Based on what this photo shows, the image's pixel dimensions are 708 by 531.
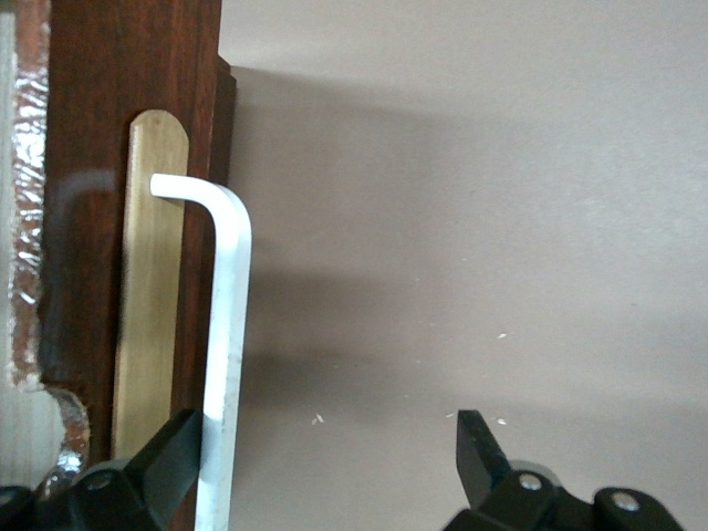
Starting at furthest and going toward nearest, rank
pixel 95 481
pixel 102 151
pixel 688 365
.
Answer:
1. pixel 688 365
2. pixel 102 151
3. pixel 95 481

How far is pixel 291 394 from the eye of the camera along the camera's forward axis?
29.9cm

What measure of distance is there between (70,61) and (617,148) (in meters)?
0.265

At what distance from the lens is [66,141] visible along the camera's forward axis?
0.378ft

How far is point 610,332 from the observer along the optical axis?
0.255 meters

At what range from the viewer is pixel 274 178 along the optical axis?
29.1cm

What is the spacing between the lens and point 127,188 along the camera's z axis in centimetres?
13.5

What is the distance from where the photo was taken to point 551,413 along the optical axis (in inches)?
10.45

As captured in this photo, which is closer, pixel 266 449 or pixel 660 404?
pixel 660 404

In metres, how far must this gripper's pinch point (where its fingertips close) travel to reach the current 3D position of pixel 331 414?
0.136

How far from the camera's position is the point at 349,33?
27.4 cm

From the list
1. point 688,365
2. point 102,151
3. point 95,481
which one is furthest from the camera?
point 688,365

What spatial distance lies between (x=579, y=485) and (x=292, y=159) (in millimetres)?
277

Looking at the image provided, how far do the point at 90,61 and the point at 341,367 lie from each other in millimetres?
221

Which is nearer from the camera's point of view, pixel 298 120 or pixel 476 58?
pixel 476 58

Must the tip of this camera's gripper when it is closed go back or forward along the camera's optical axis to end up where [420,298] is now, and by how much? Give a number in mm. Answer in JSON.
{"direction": "forward", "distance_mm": 112}

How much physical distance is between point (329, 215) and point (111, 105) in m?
0.168

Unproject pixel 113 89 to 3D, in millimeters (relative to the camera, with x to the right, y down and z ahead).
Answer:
(-73, -54, 127)

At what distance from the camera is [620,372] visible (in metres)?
0.256

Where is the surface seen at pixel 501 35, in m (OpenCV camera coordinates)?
(0.087, -0.141, 0.256)

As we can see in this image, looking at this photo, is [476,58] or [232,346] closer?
[232,346]

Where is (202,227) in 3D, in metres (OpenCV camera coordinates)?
(-0.062, -0.017, 0.171)

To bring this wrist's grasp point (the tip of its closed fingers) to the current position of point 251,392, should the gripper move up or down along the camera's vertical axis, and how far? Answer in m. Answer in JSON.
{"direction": "down", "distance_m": 0.025}

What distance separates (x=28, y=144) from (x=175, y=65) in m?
0.061

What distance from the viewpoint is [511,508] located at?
9.5 cm

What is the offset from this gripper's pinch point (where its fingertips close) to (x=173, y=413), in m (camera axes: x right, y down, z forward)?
(-0.061, -0.007, 0.002)

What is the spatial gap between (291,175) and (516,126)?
0.145 meters
